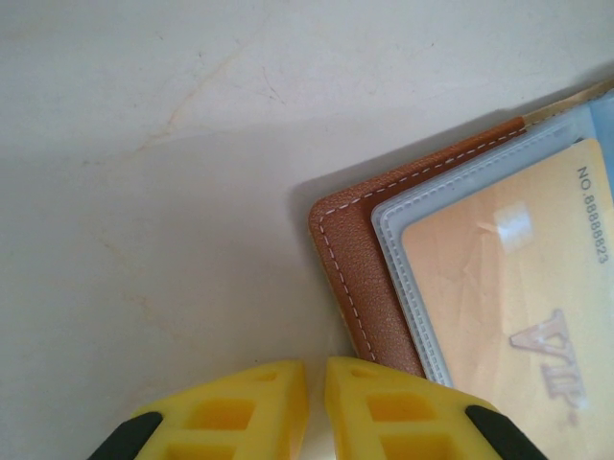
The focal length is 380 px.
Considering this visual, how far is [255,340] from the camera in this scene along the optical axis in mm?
81

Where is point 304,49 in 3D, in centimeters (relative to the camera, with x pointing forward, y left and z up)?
(7.3, 0.1, 3.5)

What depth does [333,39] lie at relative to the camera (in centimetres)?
7.4

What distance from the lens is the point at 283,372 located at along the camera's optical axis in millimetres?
78

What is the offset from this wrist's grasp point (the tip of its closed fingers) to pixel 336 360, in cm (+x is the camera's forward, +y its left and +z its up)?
(-1.0, -0.5, 0.6)

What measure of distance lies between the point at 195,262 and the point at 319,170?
3.1cm

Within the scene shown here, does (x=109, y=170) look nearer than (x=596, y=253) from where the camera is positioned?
Yes

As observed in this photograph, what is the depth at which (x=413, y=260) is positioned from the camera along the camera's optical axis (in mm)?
81

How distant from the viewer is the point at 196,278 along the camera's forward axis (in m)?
0.076

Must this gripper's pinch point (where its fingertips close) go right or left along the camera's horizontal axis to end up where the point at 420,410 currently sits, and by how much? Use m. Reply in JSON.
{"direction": "right", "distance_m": 0.019}

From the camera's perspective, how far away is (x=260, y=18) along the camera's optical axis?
71 millimetres

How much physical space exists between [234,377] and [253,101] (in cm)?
5.5

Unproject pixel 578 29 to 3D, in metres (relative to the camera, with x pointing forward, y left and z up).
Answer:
(0.086, -0.062, 0.046)

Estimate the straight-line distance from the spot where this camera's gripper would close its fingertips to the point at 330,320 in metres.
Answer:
0.018

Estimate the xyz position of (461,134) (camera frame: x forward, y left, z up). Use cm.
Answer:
(8.4, -3.4, 2.1)

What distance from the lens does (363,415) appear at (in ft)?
0.201

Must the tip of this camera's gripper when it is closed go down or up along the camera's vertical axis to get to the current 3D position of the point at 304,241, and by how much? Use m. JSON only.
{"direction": "up", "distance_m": 0.032}

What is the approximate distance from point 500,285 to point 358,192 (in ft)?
0.132

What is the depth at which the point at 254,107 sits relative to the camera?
0.240ft

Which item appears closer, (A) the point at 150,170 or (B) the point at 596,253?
(A) the point at 150,170

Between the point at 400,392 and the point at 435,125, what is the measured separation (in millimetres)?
55

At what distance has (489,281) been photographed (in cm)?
8.6
